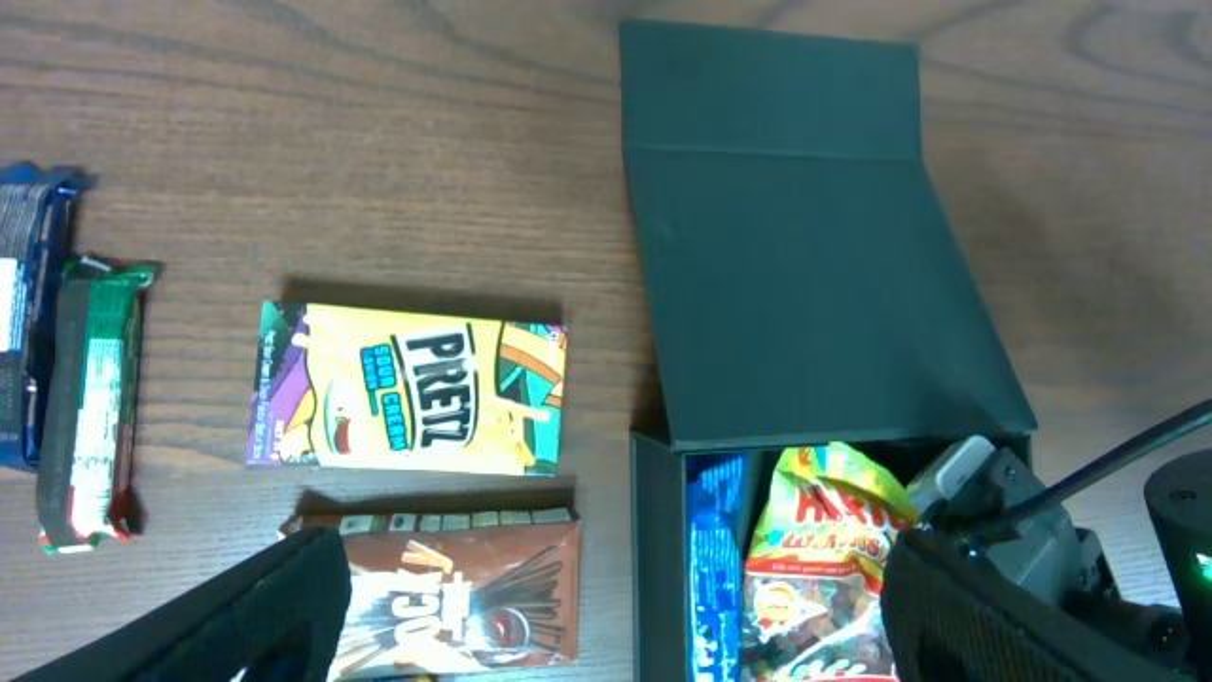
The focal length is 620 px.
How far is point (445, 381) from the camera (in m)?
0.307
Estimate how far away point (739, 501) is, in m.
0.325
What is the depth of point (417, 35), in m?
0.334
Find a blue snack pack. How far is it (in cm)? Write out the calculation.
Pixel: (40, 192)
Opposite edges: (42, 171), (42, 417)
Apparent span = 417 - 171 = 246 px
Real span ~ 11.6 cm
Depth = focal length * real span / apparent span = 620 * 11.6 / 246 = 29.2 cm
